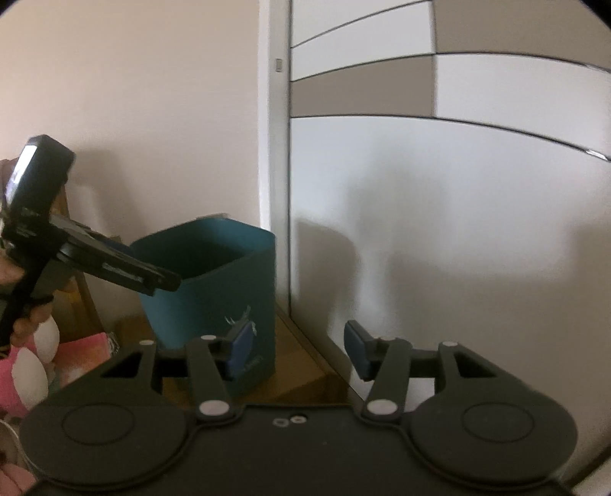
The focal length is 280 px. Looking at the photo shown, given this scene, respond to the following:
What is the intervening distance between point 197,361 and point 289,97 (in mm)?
688

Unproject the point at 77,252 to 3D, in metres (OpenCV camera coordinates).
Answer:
(-0.162, -0.005, 0.173)

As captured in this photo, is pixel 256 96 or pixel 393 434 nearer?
pixel 393 434

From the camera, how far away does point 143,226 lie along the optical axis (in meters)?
0.610

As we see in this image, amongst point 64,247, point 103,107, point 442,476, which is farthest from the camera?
point 103,107

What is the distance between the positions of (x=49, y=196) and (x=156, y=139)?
49.2cm

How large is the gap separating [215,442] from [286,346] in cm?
66.8

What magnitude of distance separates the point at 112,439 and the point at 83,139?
675 mm

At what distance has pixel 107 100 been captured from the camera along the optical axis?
46.0cm

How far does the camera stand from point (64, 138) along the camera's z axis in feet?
1.451

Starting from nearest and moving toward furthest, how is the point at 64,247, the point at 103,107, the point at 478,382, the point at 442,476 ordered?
the point at 442,476, the point at 478,382, the point at 64,247, the point at 103,107

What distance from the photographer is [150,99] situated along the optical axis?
1.658ft

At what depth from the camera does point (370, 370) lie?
0.304ft

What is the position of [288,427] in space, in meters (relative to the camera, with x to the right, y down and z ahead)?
(0.000, 0.035, 0.051)

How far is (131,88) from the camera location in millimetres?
474

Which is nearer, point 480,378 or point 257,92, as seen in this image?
point 480,378

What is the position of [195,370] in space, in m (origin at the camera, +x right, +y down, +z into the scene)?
(-0.027, 0.032, 0.075)

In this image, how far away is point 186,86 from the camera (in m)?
0.528

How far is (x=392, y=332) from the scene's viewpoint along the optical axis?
1.810 ft

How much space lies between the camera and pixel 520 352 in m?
0.307

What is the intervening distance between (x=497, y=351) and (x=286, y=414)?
0.458 m

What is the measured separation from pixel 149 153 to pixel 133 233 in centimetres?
19.3

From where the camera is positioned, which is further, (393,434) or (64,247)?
(64,247)
